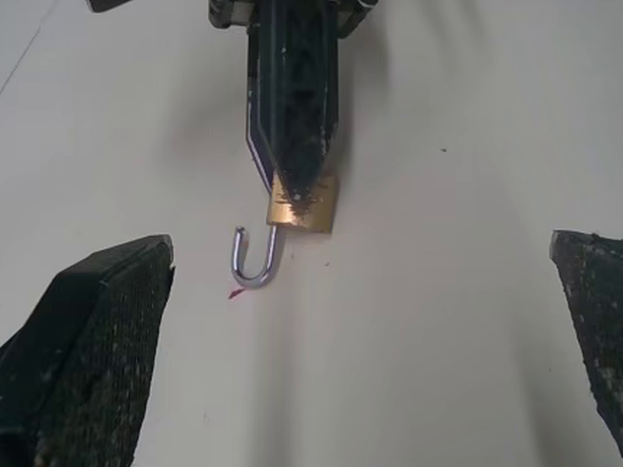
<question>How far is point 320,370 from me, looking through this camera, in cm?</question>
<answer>I'd estimate 18.5 cm.</answer>
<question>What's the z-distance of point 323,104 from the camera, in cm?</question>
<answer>Close to 19.9 cm.</answer>
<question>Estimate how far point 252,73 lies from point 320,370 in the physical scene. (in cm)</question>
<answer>Straight line: 10.7 cm.</answer>
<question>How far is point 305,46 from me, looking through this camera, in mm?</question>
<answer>It's roughly 198 mm from the lens.</answer>
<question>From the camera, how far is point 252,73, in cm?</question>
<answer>That's 20.7 cm.</answer>
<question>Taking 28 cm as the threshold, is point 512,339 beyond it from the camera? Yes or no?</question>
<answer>no</answer>
